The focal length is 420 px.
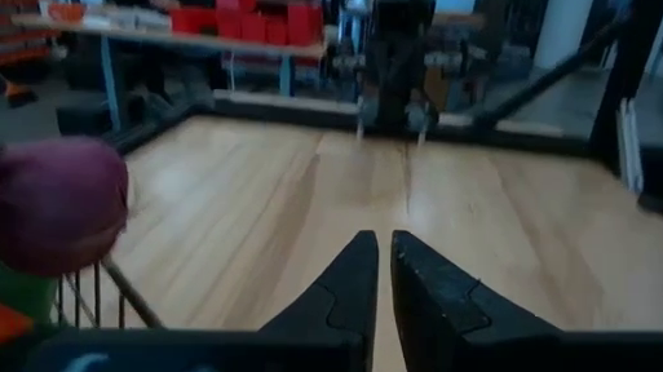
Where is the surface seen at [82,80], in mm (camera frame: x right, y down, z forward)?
(-2191, -928, 3750)

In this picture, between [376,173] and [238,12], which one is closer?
[376,173]

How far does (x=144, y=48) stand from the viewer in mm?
3046

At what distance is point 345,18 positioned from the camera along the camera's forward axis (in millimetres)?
2320

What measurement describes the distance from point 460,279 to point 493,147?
707mm

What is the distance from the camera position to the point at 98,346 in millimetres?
36

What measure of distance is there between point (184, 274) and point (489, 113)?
56.6 cm

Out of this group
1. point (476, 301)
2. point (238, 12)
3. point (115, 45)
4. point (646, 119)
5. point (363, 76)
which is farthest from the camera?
point (646, 119)

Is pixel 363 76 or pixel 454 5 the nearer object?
pixel 363 76

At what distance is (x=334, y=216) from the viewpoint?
1.562 ft

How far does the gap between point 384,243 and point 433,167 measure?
0.24 m

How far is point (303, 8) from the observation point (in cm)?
217.1

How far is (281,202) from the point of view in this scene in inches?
19.60

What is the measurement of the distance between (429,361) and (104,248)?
12.8cm

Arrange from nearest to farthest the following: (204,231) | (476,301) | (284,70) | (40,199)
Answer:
1. (476,301)
2. (40,199)
3. (204,231)
4. (284,70)

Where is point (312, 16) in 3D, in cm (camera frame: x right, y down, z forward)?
(-10.2, -91.2, 223.7)

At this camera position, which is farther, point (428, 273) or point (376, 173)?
point (376, 173)

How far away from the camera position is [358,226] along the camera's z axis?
0.46 meters

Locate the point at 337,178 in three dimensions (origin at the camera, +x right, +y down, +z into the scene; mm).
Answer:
(9, -10, 571)

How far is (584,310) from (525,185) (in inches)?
10.70

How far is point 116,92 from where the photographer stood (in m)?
2.96

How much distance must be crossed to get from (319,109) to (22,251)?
71.1 centimetres

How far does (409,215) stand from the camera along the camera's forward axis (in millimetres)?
490
